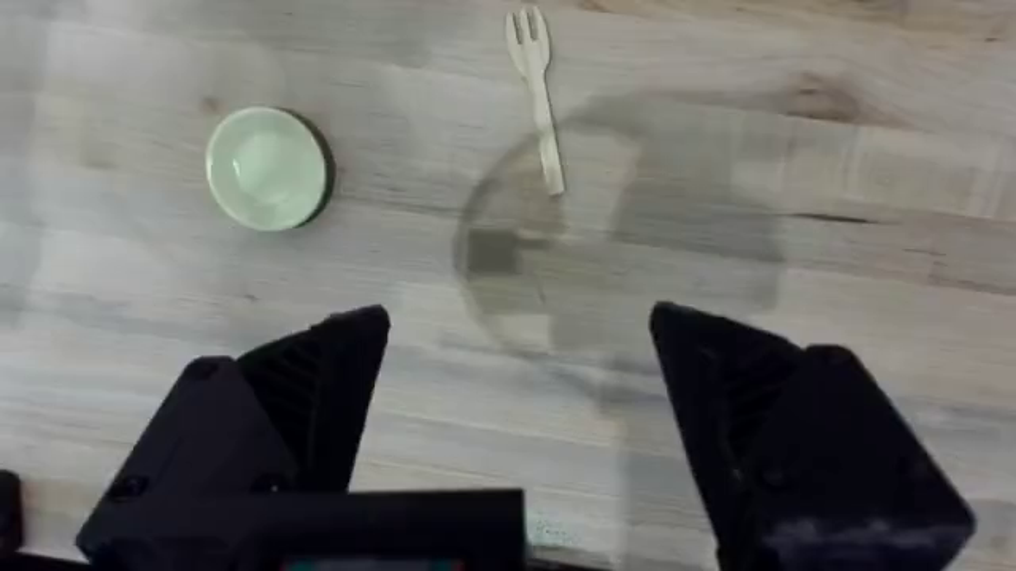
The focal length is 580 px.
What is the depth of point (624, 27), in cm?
35.1
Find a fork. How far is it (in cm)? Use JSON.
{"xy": [527, 37], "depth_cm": 35.3}
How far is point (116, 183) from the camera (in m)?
0.40
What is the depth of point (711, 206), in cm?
37.0
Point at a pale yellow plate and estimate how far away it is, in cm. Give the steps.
Location: (265, 156)
Endpoints: (266, 108), (266, 230)
Size in pixels = 230 - 108 = 122 px
Real size ≈ 7.8 cm
Depth = focal length · real size / size in pixels = 580 · 7.8 / 122 = 37.1 cm
